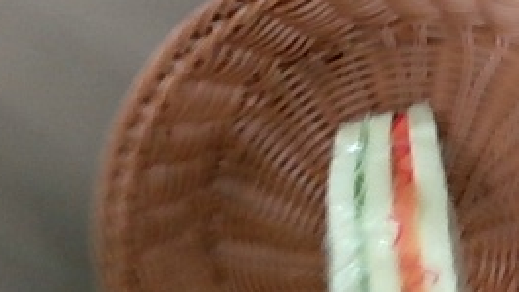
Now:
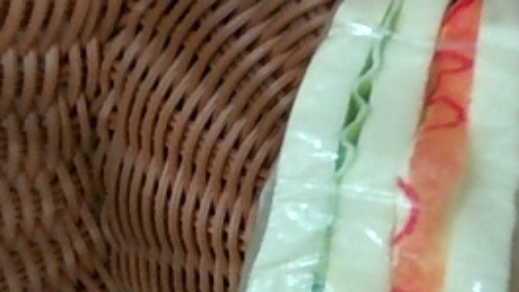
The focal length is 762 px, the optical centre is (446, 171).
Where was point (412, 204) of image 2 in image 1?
[398, 224]
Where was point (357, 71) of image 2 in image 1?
[354, 169]
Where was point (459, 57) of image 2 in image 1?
[403, 147]
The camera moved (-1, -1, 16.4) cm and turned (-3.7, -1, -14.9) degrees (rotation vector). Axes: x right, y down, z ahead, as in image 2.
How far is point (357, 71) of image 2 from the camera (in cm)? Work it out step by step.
In image 1: (354, 169)
Lens distortion: small
Without the rotation = (354, 169) rotated by (3.7, 1, 14.9) degrees = (377, 98)
Shift in y = 98 - 71 = 27 px
Pixels from centre = 98 - 171 = -73 px
Depth = (focal length · move down - pixels from centre · move ahead) / shift = (762 · (-1) - (-73) · 16.4) / 27 = (-762 - (-1197.2)) / 27 = 435.2 / 27 = 16.1 cm
